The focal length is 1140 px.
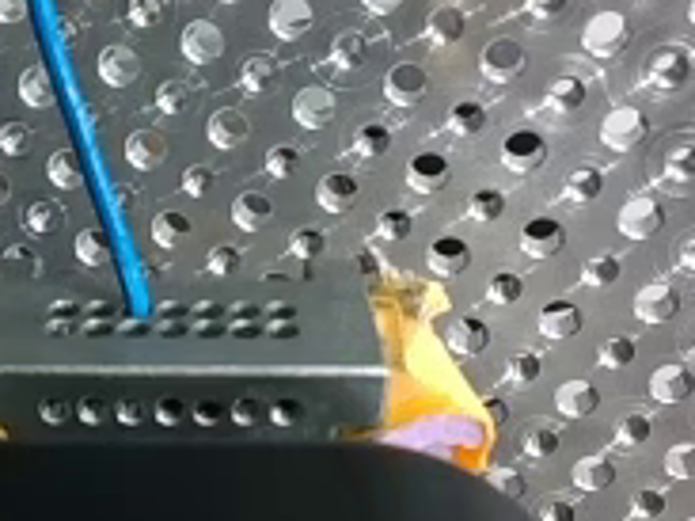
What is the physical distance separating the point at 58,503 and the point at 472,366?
19.7 cm

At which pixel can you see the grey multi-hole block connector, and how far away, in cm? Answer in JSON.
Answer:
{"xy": [165, 374], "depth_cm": 10.8}

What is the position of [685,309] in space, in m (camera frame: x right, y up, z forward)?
(0.072, -0.011, 0.262)

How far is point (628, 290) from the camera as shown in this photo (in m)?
0.261

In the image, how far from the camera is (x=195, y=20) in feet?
0.804

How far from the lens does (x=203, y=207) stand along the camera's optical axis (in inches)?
10.29

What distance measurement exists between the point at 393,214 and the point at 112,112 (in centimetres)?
6.8

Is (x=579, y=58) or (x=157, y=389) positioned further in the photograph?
(x=579, y=58)

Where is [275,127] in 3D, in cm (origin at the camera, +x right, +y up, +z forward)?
(-1.6, 2.9, 25.3)

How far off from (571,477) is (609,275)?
52 millimetres

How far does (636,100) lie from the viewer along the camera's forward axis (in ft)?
0.805

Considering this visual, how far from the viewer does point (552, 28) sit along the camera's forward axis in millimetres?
241

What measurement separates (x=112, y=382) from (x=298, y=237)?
15.7 cm

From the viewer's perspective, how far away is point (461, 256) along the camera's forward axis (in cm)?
26.6

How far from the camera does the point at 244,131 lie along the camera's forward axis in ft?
0.835

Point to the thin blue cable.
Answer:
(58, 70)

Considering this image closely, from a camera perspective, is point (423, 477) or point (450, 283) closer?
point (423, 477)

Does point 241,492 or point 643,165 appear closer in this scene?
point 241,492

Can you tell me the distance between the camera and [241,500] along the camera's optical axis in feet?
0.271
